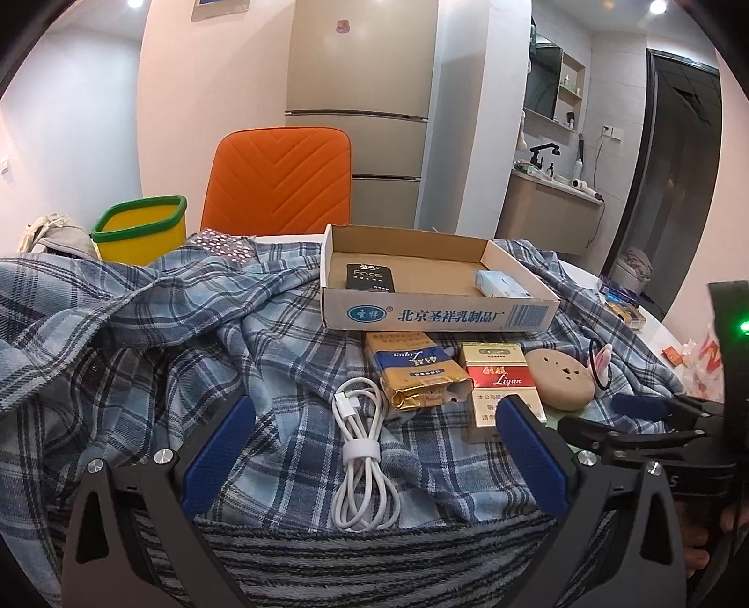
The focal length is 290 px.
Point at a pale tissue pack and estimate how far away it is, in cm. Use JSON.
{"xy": [501, 284], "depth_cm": 30.5}
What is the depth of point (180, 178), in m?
1.201
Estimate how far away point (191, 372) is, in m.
0.188
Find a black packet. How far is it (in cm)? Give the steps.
Position in the image: (370, 277)
Edge pixels: (346, 276), (392, 279)
Apparent size = sqrt((392 - 346)^2 + (279 - 276)^2) = 46 px
True size ≈ 4.7 cm
Depth = focal length * true size / apparent size = 290 * 4.7 / 46 = 29.6 cm
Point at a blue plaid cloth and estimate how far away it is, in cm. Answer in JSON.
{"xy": [141, 328], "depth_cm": 14.8}
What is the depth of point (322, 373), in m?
0.225
